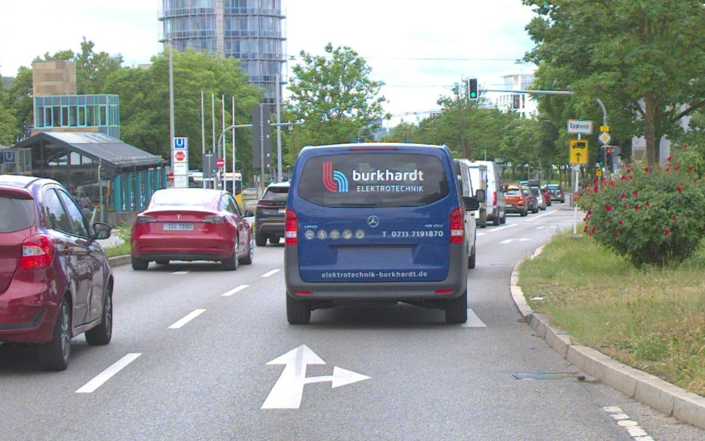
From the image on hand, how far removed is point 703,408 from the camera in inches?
448

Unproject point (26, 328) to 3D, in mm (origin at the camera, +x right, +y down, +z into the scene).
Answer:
(-2370, 782, 14046)

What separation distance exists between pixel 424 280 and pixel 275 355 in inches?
112

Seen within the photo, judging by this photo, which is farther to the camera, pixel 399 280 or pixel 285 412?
pixel 399 280

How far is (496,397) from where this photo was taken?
13.1 meters

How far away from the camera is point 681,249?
92.1 ft

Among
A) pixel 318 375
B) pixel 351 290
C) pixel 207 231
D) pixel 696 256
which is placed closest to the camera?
pixel 318 375

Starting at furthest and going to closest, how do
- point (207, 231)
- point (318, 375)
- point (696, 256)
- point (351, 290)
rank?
point (207, 231), point (696, 256), point (351, 290), point (318, 375)

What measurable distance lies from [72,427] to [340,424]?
161 cm

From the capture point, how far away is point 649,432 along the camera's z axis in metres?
11.2

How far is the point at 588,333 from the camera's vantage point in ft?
54.0

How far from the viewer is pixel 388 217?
62.0 feet

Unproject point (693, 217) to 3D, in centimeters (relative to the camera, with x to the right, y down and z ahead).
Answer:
(483, -4, 2720)

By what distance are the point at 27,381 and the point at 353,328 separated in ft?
18.7

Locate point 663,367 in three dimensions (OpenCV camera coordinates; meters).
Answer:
(2.20, 1.03, 13.65)

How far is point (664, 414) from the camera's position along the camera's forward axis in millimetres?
12055

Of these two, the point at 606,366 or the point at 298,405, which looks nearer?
the point at 298,405

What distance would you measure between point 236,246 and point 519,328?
45.6ft

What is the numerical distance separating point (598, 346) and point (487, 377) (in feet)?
4.54

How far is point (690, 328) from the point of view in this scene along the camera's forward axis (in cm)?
1637

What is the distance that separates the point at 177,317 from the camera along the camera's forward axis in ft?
68.6

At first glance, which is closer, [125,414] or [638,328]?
[125,414]

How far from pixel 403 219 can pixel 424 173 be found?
20.3 inches
